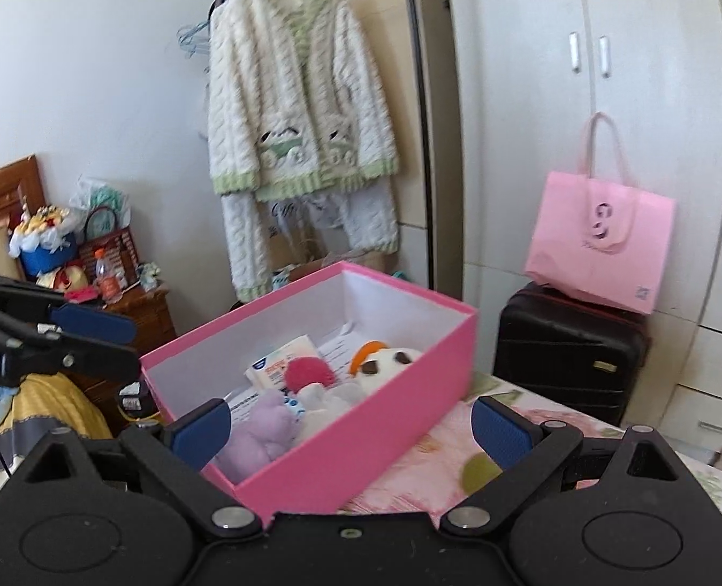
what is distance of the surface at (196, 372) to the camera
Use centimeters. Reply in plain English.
The surface at (196, 372) has a depth from the camera of 39.9 cm.
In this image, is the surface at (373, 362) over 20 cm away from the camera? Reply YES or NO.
YES.
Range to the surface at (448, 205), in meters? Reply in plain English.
The surface at (448, 205) sits 1.297 m from the camera.
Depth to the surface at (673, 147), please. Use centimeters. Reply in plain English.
The camera is separated from the surface at (673, 147) by 63.7 cm.
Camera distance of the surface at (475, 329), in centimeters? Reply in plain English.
The surface at (475, 329) is at a depth of 39.7 cm.
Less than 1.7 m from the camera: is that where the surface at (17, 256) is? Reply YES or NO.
YES.
